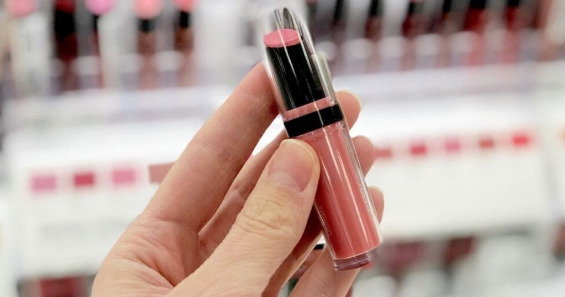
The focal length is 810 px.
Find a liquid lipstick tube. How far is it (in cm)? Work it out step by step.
Location: (325, 139)
Edges: (278, 10), (363, 264)
Size in pixels = sqrt((363 - 278)**2 + (264 - 10)**2) = 268 px
Real size ~ 8.9 cm
Distance = focal length * real size / size in pixels = 810 * 8.9 / 268 = 26.9 cm
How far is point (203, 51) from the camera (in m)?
0.36
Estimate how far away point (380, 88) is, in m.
0.36
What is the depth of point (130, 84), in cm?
35.6
